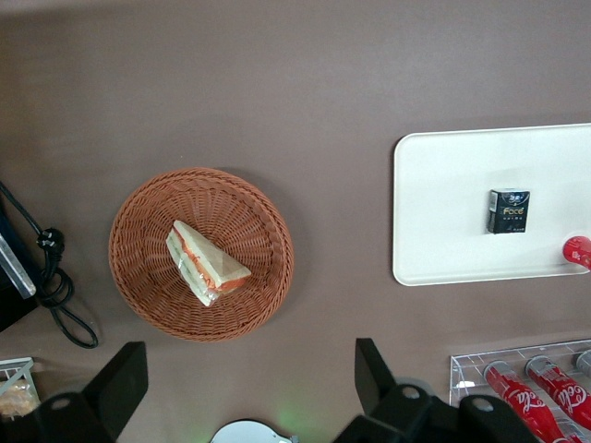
**Locate a small black carton with one point. Answer in JSON.**
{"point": [509, 211]}

**how far apart point (x=174, y=192) and the sandwich near (x=204, y=264)
Measure in inches. Answer in JSON.**
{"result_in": 5.4}

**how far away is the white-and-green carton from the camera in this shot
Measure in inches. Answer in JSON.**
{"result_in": null}

**What's the distance to the tray near (x=443, y=202) from the camera position (inches)? Answer in JSON.**
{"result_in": 23.9}

**Do you have the basket in sight? Answer in JSON.**
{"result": true}

